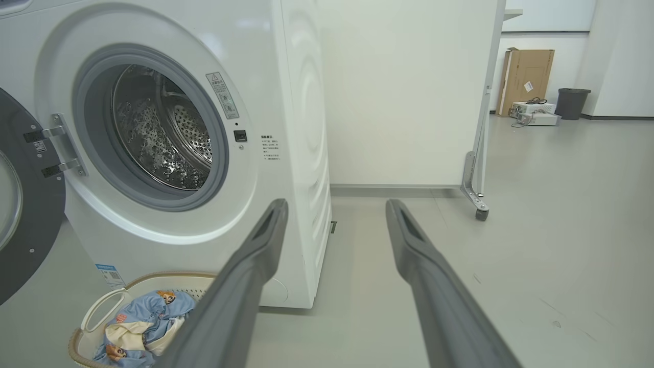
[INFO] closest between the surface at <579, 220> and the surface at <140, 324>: The surface at <140, 324>.
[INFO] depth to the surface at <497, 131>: 212.9 cm.
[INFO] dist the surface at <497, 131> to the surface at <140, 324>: 263.8 cm.
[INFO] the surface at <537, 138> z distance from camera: 184.2 cm.
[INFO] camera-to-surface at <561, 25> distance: 209.8 cm.
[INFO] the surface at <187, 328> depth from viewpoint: 6.1 cm.
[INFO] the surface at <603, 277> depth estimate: 65.6 cm.
